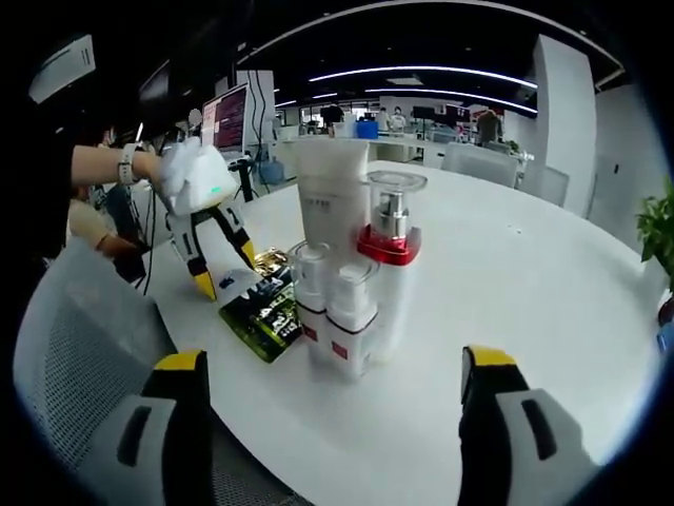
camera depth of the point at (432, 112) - 384.4 centimeters
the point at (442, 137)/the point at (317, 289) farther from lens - the point at (442, 137)
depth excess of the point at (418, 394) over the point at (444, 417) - 2.5 centimeters
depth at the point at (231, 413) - 14.4 centimeters
